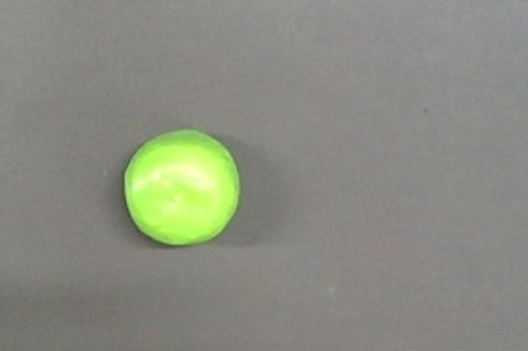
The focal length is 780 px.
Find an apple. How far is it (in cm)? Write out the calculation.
Location: (179, 185)
Opposite edges: (123, 187), (239, 187)
Apparent span = 239 - 123 = 116 px
Real span ~ 7.6 cm
Depth = focal length * real span / apparent span = 780 * 7.6 / 116 = 51.1 cm
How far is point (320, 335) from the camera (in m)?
0.589
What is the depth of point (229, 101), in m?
0.554
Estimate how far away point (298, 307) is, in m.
0.585
